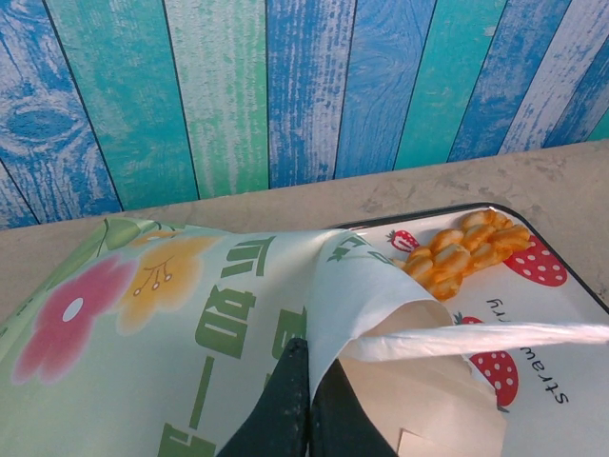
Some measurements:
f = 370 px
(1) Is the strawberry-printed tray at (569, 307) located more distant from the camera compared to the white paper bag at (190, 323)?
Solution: yes
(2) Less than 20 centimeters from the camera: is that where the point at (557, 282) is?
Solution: no
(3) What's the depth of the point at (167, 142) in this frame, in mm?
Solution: 426 millimeters
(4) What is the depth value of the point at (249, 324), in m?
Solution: 0.142 meters
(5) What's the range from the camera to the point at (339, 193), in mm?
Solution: 492 millimeters
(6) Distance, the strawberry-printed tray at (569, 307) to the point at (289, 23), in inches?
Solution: 16.3 inches
